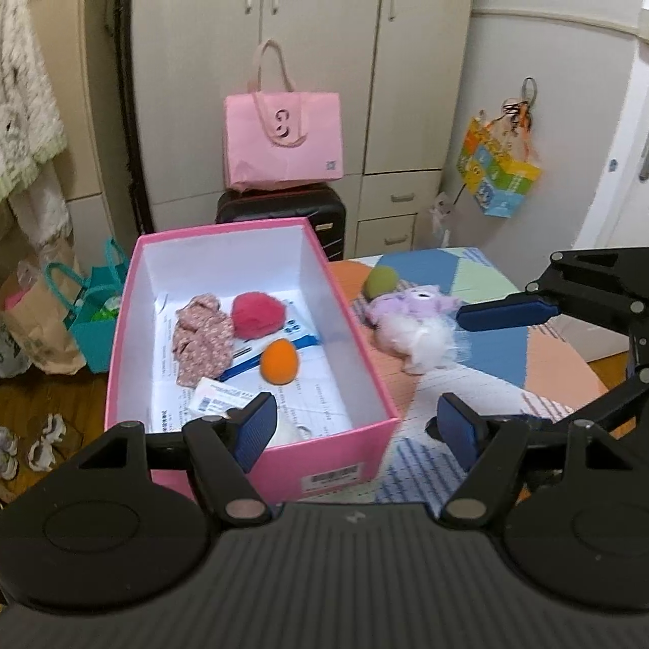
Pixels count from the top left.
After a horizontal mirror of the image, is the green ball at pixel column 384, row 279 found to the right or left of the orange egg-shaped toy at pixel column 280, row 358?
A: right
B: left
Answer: B
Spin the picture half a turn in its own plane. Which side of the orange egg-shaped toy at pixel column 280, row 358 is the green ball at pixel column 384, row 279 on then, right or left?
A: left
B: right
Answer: A
